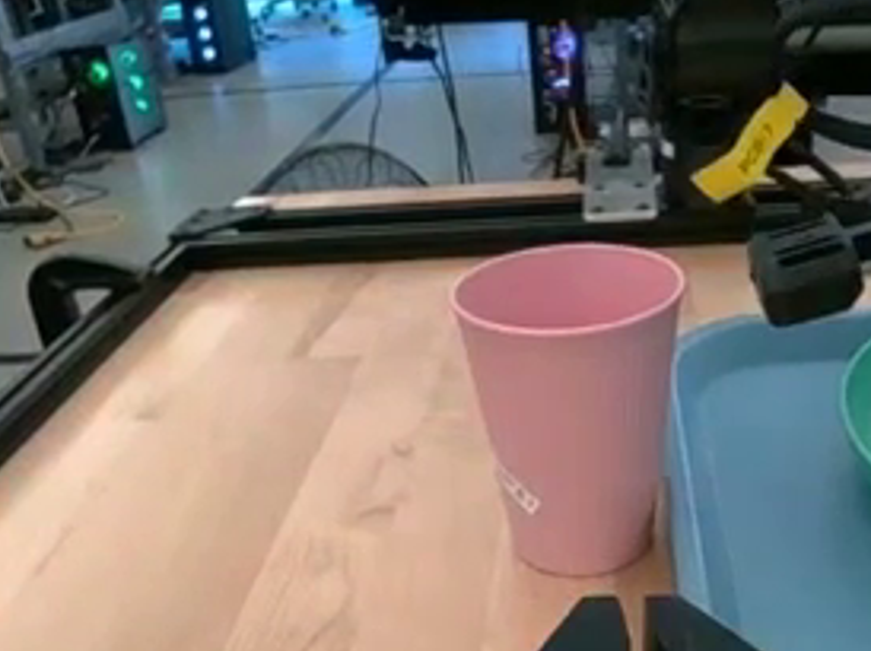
Q1. how big is the pink cup located at column 592, row 442 lengthwise
(in centimeters)
A1. It's about 12.4 cm long.

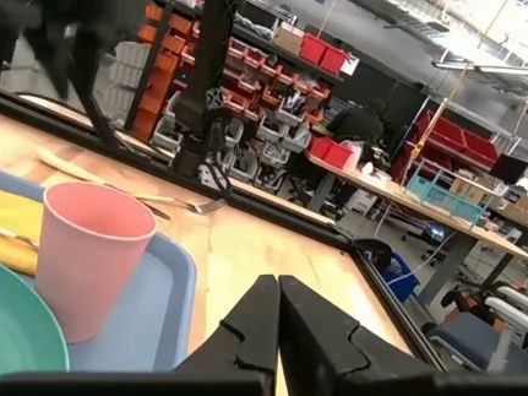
Q2. how big is the cup located at column 102, row 264 lengthwise
(in centimeters)
A2. It's about 9.7 cm long.

